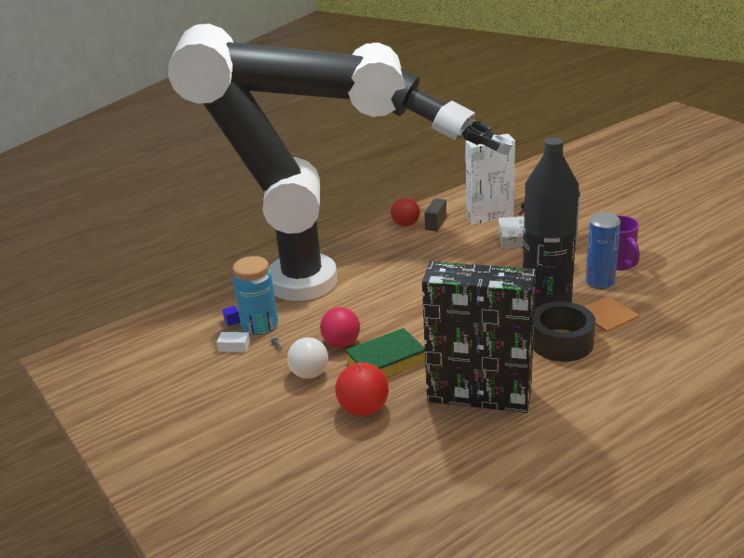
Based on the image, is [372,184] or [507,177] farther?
[372,184]

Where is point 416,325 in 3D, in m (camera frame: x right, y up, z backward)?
(0.078, -0.082, -1.581)

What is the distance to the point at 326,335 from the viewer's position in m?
1.51

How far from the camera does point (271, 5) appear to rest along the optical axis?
5.45 meters

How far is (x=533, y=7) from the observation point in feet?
16.37

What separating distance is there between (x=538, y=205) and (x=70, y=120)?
3.49 metres

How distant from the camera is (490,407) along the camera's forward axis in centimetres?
137.9

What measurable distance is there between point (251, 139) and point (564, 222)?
54.3 centimetres

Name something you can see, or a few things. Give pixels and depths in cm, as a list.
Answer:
- ball (339, 326): 149.9 cm
- bottle (551, 225): 148.7 cm

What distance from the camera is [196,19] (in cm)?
496.4

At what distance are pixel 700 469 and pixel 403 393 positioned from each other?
0.45 m

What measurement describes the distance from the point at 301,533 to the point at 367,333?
17.97 inches

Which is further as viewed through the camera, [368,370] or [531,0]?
[531,0]

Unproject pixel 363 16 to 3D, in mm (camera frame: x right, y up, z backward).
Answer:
(-55, 1647, -5646)

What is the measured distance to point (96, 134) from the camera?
4.26m

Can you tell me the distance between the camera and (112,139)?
4.20m

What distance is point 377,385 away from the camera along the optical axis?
4.430 ft

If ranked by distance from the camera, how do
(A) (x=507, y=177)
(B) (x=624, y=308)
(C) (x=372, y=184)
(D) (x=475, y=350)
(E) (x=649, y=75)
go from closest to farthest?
(D) (x=475, y=350), (B) (x=624, y=308), (A) (x=507, y=177), (C) (x=372, y=184), (E) (x=649, y=75)
